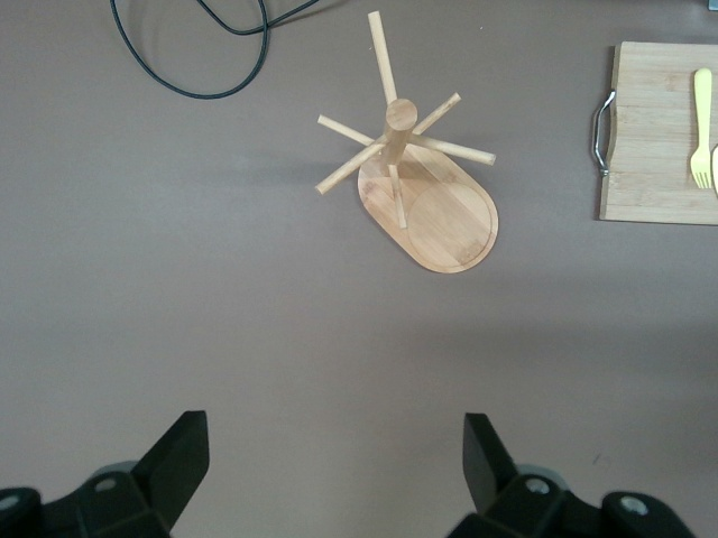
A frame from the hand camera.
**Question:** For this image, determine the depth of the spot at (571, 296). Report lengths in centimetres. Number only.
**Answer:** 63

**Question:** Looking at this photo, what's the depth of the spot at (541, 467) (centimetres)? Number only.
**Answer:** 66

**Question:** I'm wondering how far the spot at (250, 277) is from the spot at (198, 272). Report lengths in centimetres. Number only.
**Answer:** 8

